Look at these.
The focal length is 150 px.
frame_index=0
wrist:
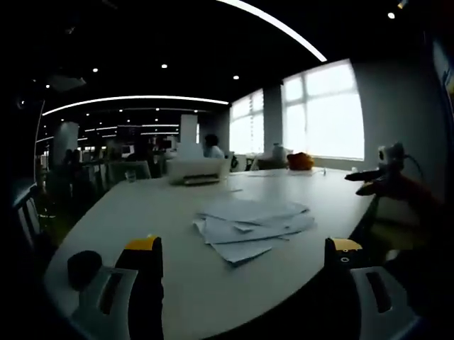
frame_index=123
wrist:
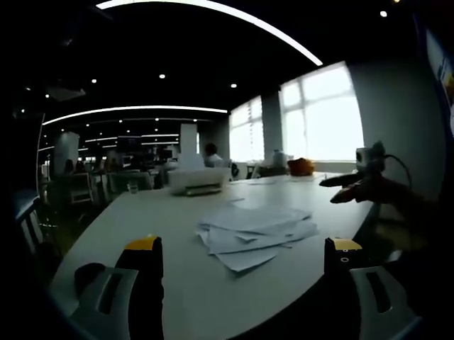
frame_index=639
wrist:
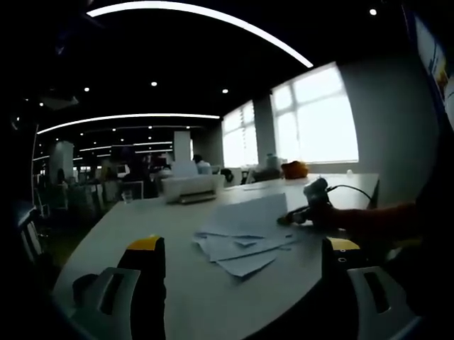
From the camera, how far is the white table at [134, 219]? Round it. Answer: approximately 0.5 m
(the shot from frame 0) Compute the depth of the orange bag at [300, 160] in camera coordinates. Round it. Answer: approximately 1.7 m
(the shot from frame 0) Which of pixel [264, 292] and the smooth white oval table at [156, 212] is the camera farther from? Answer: the smooth white oval table at [156, 212]
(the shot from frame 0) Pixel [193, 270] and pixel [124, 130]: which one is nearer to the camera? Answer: pixel [193, 270]
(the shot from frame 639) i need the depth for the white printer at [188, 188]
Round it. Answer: approximately 0.9 m
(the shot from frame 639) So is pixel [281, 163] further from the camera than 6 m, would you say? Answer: no
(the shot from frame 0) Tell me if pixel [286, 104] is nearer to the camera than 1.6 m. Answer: no
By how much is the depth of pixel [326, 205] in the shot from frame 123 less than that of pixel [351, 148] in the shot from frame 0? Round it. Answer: 1.3 m
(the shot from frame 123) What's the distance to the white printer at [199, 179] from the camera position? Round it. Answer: approximately 1.0 m
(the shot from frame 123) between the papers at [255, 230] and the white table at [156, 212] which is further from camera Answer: the white table
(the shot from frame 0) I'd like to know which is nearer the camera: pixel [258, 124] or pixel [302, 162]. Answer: pixel [302, 162]
